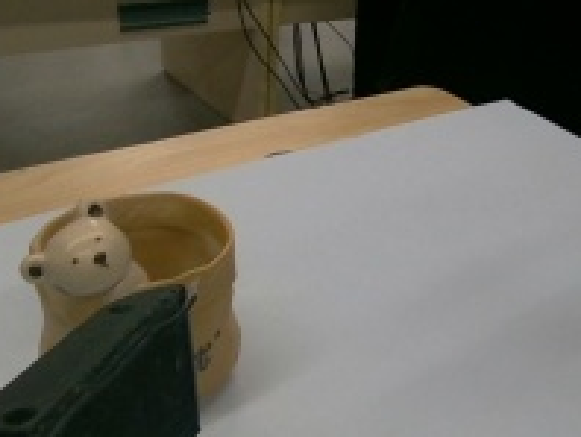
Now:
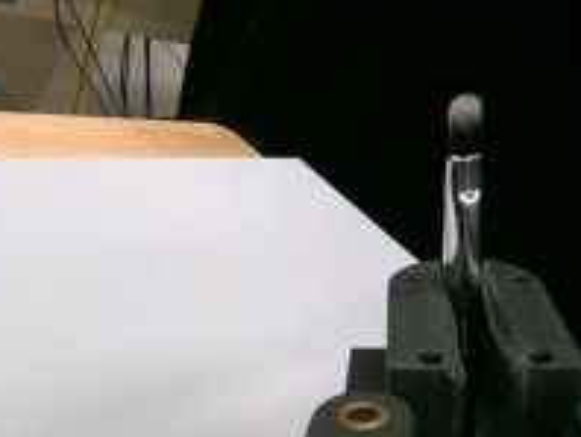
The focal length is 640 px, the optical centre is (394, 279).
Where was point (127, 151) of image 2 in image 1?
[372, 124]
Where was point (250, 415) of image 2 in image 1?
[547, 306]
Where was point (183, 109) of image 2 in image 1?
[359, 80]
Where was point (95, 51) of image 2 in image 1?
[275, 46]
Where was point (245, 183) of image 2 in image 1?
[473, 129]
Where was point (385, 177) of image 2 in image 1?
[563, 99]
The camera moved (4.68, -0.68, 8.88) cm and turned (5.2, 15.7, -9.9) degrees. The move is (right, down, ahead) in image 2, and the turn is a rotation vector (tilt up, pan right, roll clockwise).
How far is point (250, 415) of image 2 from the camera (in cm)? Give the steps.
Same point in image 1: (547, 306)
Lens distortion: small
Corrected for the turn = (547, 306) rotated by (-5.2, -15.7, 9.9) degrees = (358, 374)
Disparity in x = 358 - 250 = 108 px
Pixels from centre = 358 - 394 = -36 px
Depth = (focal length * move right - pixels from centre * move ahead) / disparity = (640 * 4.68 - (-36) * 8.88) / 108 = (2995.2 - (-319.68)) / 108 = 3314.88 / 108 = 30.7 cm
